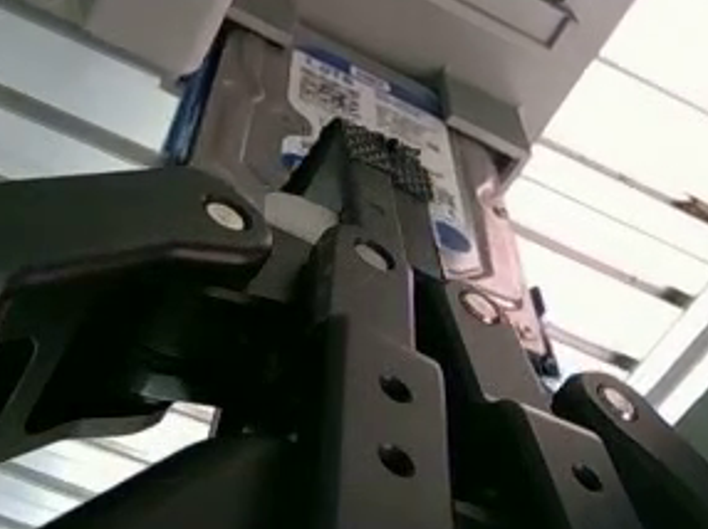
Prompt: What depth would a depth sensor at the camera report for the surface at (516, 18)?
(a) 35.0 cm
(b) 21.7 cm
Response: (a)

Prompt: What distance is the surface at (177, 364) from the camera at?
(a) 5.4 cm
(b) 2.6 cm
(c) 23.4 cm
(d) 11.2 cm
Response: (d)

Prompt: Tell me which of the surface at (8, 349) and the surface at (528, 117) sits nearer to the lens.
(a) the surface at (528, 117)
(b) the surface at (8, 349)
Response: (b)

